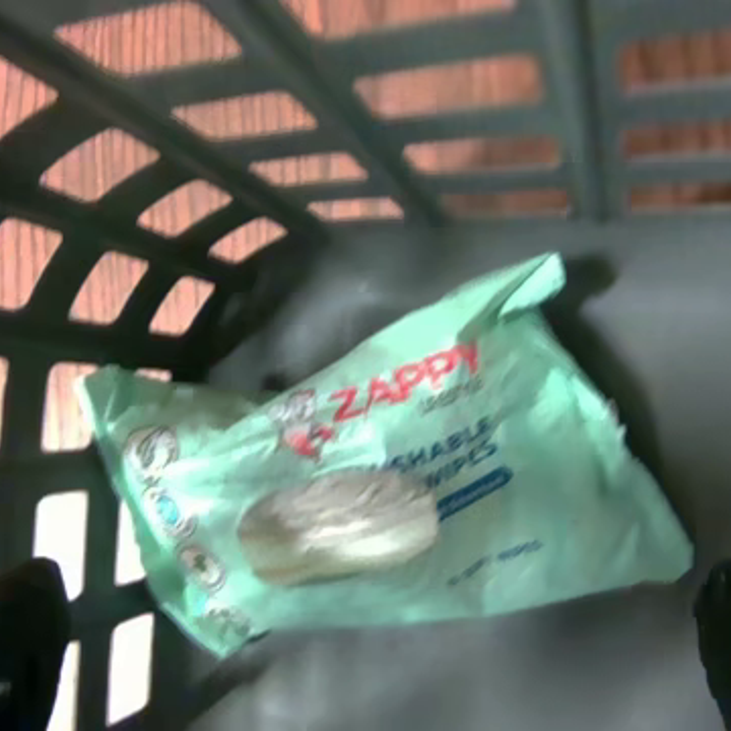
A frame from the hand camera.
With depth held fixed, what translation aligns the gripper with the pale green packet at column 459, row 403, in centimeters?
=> 1.7 centimetres right; 0.9 centimetres up
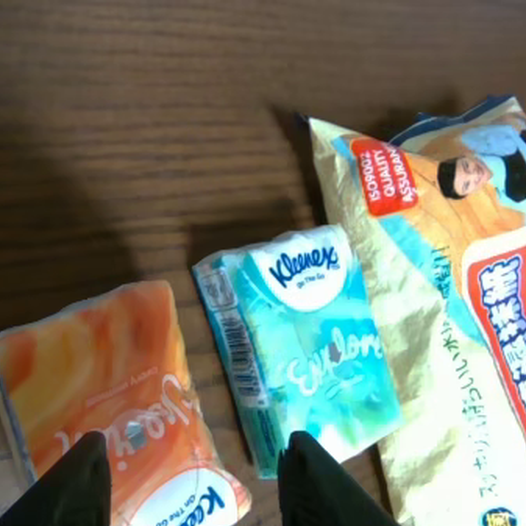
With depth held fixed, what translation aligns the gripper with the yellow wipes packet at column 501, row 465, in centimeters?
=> 10.9 centimetres right; 6.2 centimetres down
